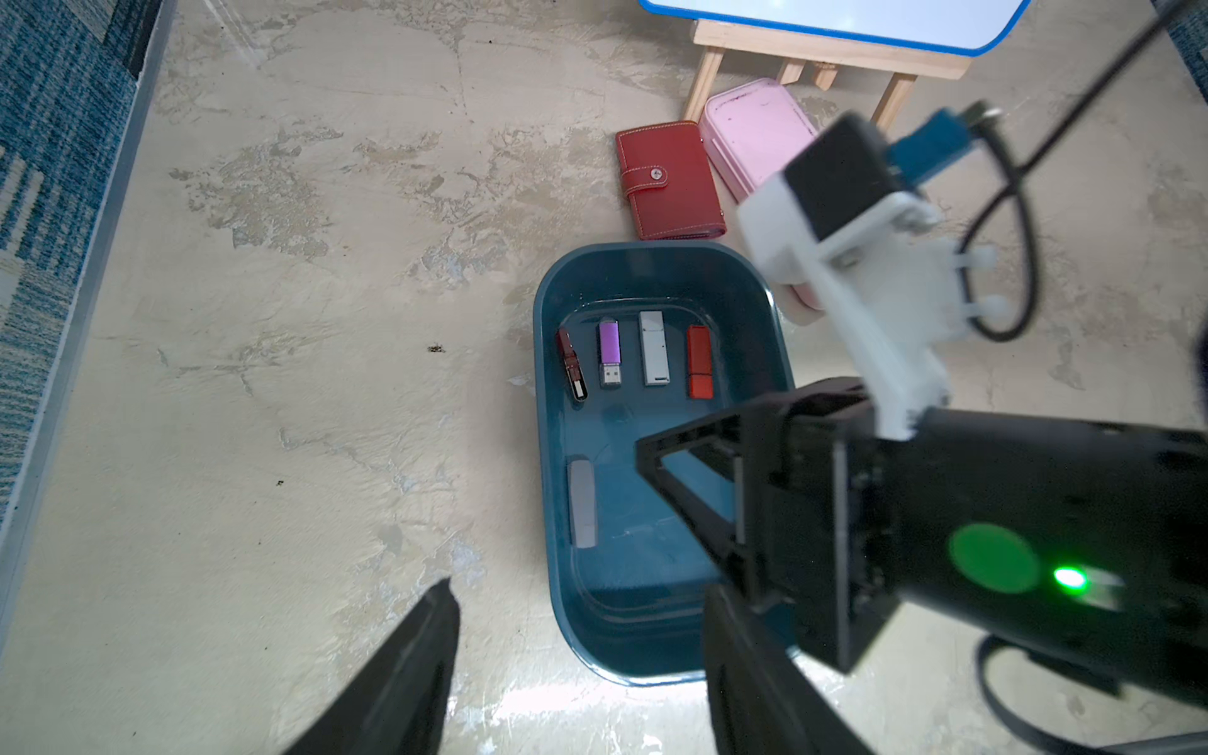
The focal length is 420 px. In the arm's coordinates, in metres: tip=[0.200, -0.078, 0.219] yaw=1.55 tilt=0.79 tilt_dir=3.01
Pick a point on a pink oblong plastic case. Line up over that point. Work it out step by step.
Pink oblong plastic case: at (751, 131)
Going straight down, the gripper lands at: (559, 554)
Error right in the picture ≈ 0.161 m
Error up in the picture ≈ 0.312 m
Picture right, in the arm's axes = (cos(yaw), sin(yaw)) = (cos(1.55), sin(1.55)) = (0.021, 1.000)
Picture up, in the arm's axes = (-sin(yaw), cos(yaw)) = (-1.000, 0.021)
Move = error right × picture right + error up × picture up = 0.161 × (0.021, 1.000) + 0.312 × (-1.000, 0.021) = (-0.309, 0.168) m
New position = tip + move = (0.200, -0.078) + (-0.309, 0.168) = (-0.109, 0.090) m
Length of the move = √((-0.309)² + 0.168²) = 0.352 m
Lined up to begin with (within 0.02 m)? 0.352 ≥ 0.02, so no
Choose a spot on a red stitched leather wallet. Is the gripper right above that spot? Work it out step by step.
Red stitched leather wallet: at (667, 180)
Going straight down, the gripper lands at: (559, 554)
Error right in the picture ≈ 0.088 m
Error up in the picture ≈ 0.273 m
Picture right, in the arm's axes = (cos(yaw), sin(yaw)) = (cos(1.55), sin(1.55)) = (0.021, 1.000)
Picture up, in the arm's axes = (-sin(yaw), cos(yaw)) = (-1.000, 0.021)
Move = error right × picture right + error up × picture up = 0.088 × (0.021, 1.000) + 0.273 × (-1.000, 0.021) = (-0.271, 0.094) m
New position = tip + move = (0.200, -0.078) + (-0.271, 0.094) = (-0.071, 0.016) m
Length of the move = √((-0.271)² + 0.094²) = 0.287 m
Lined up (within 0.02 m)? 0.287 ≥ 0.02, so no
